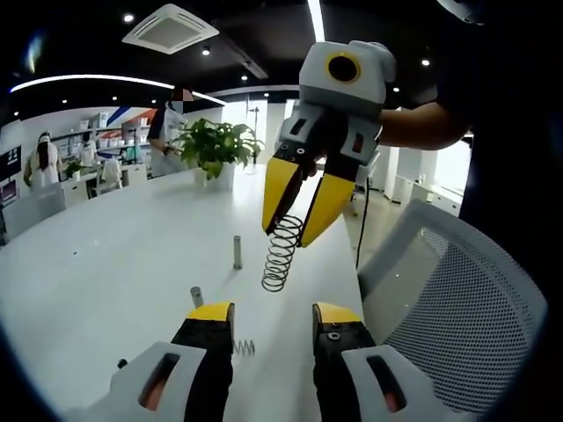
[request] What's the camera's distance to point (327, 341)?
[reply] 6.9 cm, roughly.
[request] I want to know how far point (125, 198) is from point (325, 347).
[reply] Somewhere around 94.1 cm.
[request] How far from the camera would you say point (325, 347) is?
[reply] It's about 6.5 cm away.
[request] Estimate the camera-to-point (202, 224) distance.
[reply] Its depth is about 45.4 cm.
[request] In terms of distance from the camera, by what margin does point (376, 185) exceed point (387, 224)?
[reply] I'd say 204.2 cm.
